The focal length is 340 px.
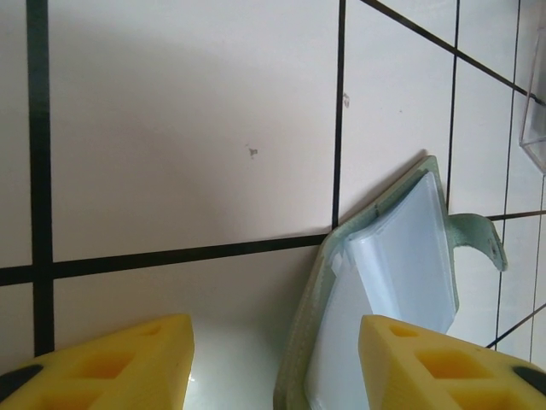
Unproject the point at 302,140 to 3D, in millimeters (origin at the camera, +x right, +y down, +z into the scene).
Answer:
(11, -24, 124)

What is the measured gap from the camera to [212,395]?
0.352 ft

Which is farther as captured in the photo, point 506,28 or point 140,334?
point 506,28

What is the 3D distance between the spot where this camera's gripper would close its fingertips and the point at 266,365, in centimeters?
3.5

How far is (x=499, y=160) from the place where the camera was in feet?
0.809

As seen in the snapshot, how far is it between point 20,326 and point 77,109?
0.051 metres

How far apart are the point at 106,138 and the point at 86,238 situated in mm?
25

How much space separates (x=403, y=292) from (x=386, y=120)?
3.28 inches

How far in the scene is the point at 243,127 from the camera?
0.353 feet

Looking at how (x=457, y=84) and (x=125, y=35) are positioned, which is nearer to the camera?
(x=125, y=35)

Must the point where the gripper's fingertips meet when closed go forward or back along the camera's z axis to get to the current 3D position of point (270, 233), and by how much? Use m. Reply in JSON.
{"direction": "forward", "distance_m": 0.023}

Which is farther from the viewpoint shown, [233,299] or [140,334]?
[233,299]

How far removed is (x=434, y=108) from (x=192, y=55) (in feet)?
0.466

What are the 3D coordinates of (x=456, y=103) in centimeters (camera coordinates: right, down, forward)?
(11.0, -6.1, 19.8)

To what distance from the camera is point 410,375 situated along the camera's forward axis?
6.1cm

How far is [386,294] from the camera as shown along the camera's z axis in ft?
0.507

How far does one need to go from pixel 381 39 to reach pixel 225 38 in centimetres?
8.3

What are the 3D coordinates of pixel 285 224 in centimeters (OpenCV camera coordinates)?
(0.5, 0.6, 12.1)

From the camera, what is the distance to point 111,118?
83 mm

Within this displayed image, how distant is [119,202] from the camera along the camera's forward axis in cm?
8.6

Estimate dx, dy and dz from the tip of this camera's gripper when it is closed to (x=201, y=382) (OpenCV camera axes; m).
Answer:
(-0.023, 0.020, 0.011)

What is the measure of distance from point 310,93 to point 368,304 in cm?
9.0

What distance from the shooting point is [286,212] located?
0.121 metres

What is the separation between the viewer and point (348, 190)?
0.464ft

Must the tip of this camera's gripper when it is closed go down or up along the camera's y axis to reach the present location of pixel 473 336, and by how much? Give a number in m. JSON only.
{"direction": "down", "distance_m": 0.059}

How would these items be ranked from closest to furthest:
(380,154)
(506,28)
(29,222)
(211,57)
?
(29,222), (211,57), (380,154), (506,28)

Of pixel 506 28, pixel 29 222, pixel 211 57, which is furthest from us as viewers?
pixel 506 28
